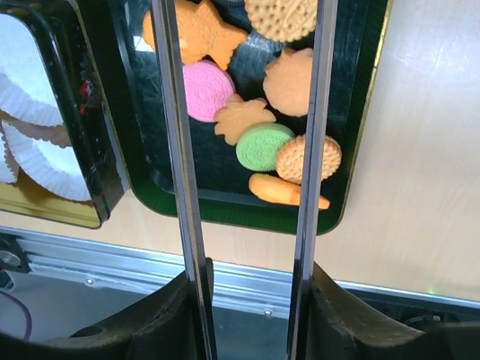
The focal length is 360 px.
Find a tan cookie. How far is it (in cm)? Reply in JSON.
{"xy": [240, 114], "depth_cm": 24.1}
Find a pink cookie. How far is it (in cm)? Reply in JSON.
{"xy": [208, 84], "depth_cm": 24.1}
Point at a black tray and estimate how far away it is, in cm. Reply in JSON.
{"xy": [133, 94], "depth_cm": 26.6}
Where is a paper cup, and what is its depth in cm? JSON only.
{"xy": [13, 83], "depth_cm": 26.6}
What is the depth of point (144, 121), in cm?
28.1
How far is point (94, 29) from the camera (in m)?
0.223
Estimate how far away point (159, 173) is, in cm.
31.8
